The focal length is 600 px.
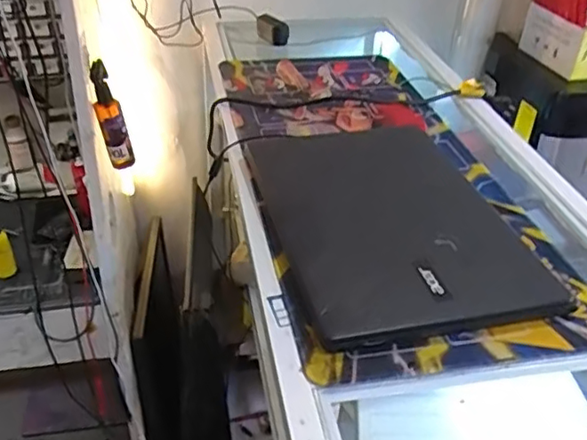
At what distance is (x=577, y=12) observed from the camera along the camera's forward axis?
3.454ft

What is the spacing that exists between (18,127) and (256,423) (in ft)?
2.548

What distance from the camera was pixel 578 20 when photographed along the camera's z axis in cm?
105.2

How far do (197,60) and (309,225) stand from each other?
0.753 m

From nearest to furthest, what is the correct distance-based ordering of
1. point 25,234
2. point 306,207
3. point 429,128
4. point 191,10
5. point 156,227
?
point 306,207
point 429,128
point 25,234
point 191,10
point 156,227

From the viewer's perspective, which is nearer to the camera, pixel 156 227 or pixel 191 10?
pixel 191 10

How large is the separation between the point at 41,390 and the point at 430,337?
1287 millimetres

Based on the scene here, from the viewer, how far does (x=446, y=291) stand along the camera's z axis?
54.8cm

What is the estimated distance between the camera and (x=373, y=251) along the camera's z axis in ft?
1.910

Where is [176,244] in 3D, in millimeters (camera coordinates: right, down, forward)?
(-288, 59, 1478)

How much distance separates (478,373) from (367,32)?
2.945ft

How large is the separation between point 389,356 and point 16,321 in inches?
25.21

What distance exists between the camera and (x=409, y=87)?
945mm

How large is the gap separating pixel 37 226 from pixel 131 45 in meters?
0.392

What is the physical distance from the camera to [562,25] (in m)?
1.070

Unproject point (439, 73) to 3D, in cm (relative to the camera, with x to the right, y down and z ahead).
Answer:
(27.5, -27.6, 114.2)

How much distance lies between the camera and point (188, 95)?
129.8 centimetres

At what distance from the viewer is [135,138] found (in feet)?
4.308

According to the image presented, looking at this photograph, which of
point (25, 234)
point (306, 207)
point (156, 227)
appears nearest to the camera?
point (306, 207)

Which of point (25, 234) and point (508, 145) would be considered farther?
point (25, 234)

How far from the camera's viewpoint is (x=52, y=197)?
113.6cm

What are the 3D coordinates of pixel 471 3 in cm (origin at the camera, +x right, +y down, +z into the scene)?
(32.2, -39.2, 109.7)

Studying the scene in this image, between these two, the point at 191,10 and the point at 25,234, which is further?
the point at 191,10
